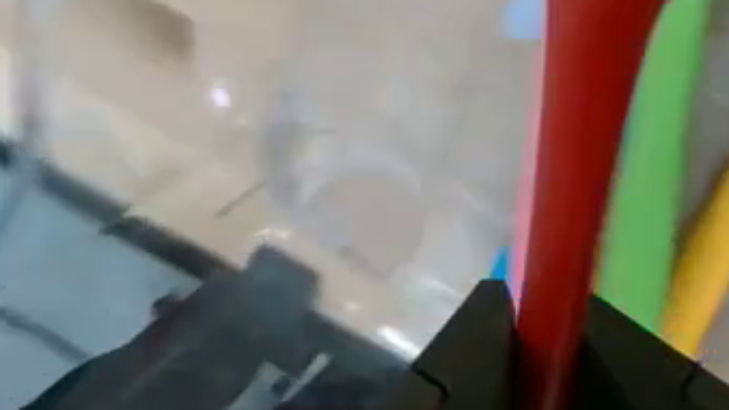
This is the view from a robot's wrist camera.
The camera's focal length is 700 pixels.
**Verify: the point at column 287, row 193 has smaller depth from the camera than the point at column 503, row 44. Write 1 for yes and 0 for no.**
0

**In three-dimensional space, how far apart are the point at column 287, row 193 and the point at column 507, row 186 in millimeters? No need to be exact. Answer in a sentence.**
The estimated distance from the point at column 507, row 186 to the point at column 287, row 193 is 82 millimetres.

**Looking at this photo, is the point at column 352, row 55 farther from the camera than the point at column 132, row 70? Write 1 for yes and 0 for no.**
0

**Give me the range from the camera to the point at column 507, row 186. I need it in millimeters. No need to be exact. Answer in a sentence.**
Along the camera's viewing axis, the point at column 507, row 186 is 200 millimetres out.

**How far away does the point at column 203, row 37 sit from the point where this was shot in millimeters? No need to be exact. Answer in a sentence.**
Seen from the camera, the point at column 203, row 37 lies at a depth of 227 millimetres.

